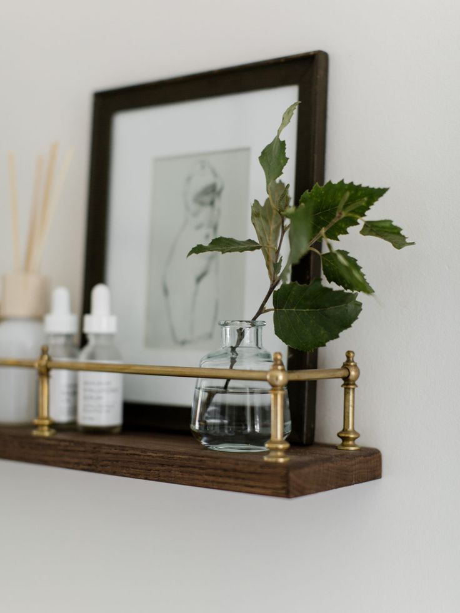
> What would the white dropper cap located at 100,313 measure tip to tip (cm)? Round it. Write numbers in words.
four centimetres
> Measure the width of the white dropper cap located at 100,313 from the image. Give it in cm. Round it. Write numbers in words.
two centimetres
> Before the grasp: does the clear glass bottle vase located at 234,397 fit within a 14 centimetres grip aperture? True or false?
true
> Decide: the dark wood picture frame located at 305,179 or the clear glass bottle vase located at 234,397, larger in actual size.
the dark wood picture frame
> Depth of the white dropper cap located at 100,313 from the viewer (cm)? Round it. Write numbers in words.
eighty centimetres
